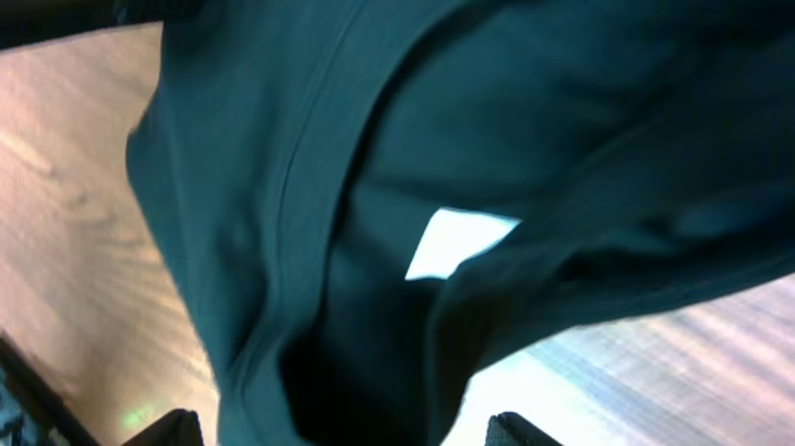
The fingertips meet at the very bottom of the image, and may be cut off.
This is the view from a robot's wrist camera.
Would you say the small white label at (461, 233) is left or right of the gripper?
right
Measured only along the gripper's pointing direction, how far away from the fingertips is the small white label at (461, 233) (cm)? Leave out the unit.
10.2
